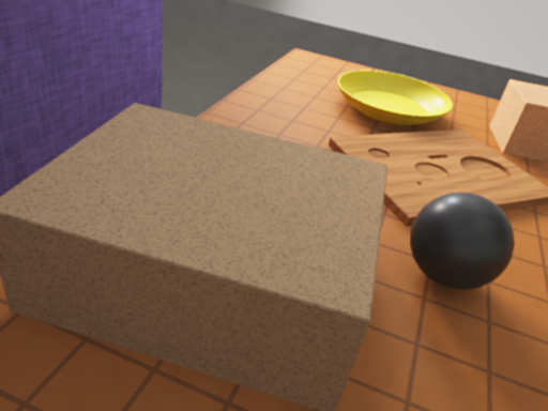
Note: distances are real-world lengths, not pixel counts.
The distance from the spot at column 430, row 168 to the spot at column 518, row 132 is 13.5 cm.
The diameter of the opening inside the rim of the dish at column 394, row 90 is 13.9 cm.
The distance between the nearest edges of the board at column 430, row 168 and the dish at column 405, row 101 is 1.4 cm.
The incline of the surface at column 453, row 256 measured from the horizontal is 77 degrees.
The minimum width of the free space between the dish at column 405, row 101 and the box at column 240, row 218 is 22.2 cm.
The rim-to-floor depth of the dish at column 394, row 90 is 2.1 cm.
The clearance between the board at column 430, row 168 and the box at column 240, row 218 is 5.3 cm.
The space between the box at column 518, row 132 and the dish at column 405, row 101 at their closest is 5.9 cm.
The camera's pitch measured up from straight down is 56 degrees.
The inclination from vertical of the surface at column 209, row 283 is 0 degrees.
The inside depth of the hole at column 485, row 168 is 0.5 cm.
